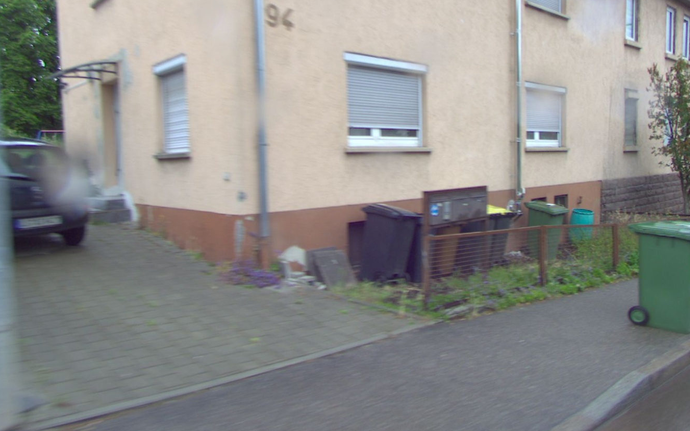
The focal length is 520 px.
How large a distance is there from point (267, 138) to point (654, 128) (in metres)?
13.6

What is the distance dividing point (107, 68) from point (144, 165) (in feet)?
7.70

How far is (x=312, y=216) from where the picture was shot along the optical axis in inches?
271

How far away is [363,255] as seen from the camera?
737 cm

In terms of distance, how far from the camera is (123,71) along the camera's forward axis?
8.78m

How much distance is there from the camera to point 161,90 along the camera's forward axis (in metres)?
7.88

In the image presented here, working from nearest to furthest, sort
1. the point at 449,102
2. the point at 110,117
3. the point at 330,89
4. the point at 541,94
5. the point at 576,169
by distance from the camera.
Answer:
the point at 330,89 → the point at 449,102 → the point at 110,117 → the point at 541,94 → the point at 576,169

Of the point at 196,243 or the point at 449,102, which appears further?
the point at 449,102

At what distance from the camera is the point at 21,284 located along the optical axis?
5.44m

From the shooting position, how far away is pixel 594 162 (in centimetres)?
1270

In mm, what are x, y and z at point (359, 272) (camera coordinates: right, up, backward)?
(206, -784, -7476)

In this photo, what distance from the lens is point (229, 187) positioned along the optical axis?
6398 millimetres

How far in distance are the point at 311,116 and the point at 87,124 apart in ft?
20.5

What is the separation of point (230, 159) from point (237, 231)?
848 millimetres

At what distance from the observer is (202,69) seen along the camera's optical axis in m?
6.65

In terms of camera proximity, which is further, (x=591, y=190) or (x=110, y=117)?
(x=591, y=190)

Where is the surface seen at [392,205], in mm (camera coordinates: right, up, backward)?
(648, 127, -7050)

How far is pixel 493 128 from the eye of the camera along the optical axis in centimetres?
971

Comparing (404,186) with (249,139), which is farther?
(404,186)

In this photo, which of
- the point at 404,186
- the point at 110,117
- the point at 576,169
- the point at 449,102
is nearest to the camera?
the point at 404,186

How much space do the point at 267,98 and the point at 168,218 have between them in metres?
2.67

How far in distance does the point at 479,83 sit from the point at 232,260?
18.4 ft

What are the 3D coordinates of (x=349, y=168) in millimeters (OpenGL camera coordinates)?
(66, 647, -7319)
